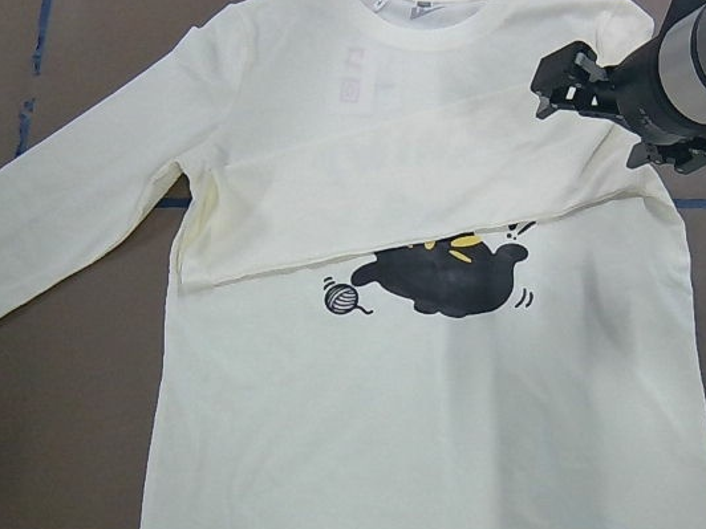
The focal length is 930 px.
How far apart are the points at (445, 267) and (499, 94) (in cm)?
19.6
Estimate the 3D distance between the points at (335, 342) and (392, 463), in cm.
12.4
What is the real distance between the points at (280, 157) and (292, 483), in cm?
32.0
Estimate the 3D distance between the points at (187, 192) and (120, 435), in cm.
23.9
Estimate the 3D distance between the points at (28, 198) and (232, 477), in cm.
34.7
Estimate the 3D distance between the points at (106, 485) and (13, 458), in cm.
8.7
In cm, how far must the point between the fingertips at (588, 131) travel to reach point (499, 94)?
17.9
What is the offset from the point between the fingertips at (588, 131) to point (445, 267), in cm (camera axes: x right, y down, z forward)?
-12.2, 11.0, 8.9
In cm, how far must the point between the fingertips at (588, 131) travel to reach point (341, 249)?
25.4
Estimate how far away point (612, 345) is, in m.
0.847
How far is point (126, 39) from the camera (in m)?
0.966
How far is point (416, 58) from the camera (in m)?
0.947
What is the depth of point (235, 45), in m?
0.954
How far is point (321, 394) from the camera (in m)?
0.830
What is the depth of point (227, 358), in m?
0.838
